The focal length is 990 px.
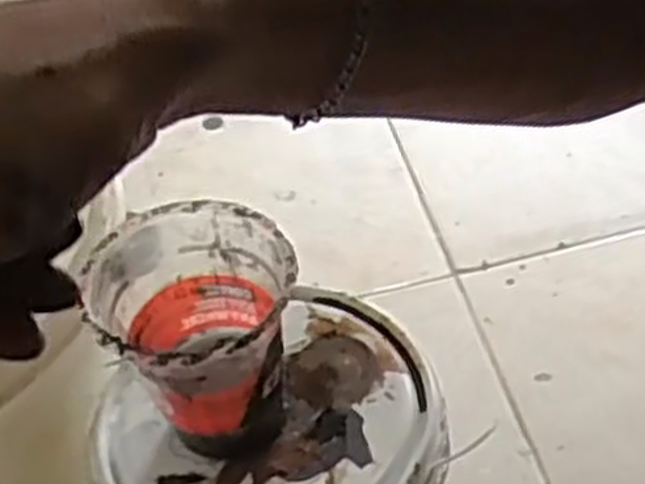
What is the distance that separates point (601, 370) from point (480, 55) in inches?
18.33

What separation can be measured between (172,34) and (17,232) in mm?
60

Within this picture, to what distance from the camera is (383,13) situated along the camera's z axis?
292 millimetres

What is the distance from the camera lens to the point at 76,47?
22.7 centimetres

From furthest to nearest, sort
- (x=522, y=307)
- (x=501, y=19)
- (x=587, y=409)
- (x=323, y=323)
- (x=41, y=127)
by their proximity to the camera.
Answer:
(x=522, y=307) > (x=587, y=409) > (x=323, y=323) > (x=501, y=19) > (x=41, y=127)

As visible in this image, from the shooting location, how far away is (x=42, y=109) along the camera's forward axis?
22.0 centimetres

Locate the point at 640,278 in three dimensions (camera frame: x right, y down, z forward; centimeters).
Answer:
(26.0, 2.9, 78.7)

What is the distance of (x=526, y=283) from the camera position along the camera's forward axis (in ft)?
2.628

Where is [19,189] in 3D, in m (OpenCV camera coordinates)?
(-0.062, -0.010, 0.213)

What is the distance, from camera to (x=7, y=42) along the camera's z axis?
0.740 feet

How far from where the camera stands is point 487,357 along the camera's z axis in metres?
0.754

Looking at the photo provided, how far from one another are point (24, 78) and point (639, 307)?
63.7cm

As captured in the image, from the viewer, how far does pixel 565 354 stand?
2.454ft

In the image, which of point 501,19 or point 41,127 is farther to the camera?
point 501,19

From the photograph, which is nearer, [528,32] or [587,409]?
[528,32]

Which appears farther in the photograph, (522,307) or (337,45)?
(522,307)

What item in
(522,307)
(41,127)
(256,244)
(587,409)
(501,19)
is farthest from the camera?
(522,307)

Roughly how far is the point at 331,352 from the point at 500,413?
23.7 cm

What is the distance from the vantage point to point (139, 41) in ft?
0.769

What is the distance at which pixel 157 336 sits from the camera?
49.7cm

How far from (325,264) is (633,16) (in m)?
0.511

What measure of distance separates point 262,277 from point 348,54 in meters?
0.198

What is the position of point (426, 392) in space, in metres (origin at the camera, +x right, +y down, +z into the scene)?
(0.055, 0.079, 0.511)
